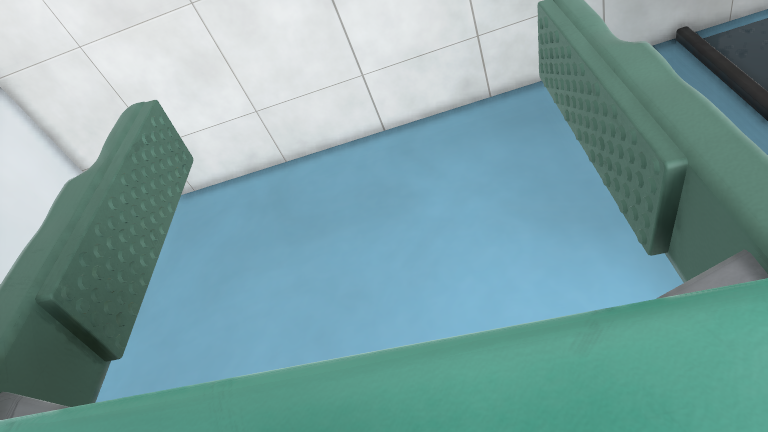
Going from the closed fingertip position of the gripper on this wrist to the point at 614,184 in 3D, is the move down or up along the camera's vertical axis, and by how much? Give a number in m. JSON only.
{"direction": "down", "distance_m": 0.030}

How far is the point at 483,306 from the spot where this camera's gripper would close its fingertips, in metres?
0.811

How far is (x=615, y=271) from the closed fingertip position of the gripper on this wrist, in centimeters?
84.5

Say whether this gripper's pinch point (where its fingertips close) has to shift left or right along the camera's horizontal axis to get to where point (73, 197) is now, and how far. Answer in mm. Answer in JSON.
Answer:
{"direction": "left", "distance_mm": 58}

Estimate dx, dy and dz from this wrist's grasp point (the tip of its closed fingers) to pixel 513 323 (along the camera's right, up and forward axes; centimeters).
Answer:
(23.2, -22.0, 72.1)

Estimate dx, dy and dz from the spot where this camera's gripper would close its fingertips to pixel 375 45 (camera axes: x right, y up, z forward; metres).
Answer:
(-0.011, 0.381, 1.088)

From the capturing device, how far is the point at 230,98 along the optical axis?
51.30 inches

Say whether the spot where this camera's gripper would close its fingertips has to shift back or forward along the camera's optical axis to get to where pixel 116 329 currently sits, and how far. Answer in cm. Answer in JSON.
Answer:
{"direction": "back", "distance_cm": 3.7}

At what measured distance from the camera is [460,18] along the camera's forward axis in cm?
119.6

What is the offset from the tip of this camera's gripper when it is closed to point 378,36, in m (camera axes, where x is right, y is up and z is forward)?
(-0.004, 0.398, 1.073)

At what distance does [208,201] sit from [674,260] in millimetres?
1460

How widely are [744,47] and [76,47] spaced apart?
60.88 inches

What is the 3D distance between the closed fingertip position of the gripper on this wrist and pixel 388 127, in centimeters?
126.9

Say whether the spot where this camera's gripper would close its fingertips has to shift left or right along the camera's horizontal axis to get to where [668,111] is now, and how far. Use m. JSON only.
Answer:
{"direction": "right", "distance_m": 0.057}

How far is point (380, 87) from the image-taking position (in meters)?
1.308

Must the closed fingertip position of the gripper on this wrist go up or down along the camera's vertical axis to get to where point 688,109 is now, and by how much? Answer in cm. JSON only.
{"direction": "down", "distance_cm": 1.8}

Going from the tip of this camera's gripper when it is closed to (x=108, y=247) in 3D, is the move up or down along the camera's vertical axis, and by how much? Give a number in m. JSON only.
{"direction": "down", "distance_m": 0.043}

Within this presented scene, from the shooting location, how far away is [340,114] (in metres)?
1.356

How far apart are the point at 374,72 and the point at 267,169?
0.427 meters

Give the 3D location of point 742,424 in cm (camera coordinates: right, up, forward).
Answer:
(2.7, -1.6, 3.8)
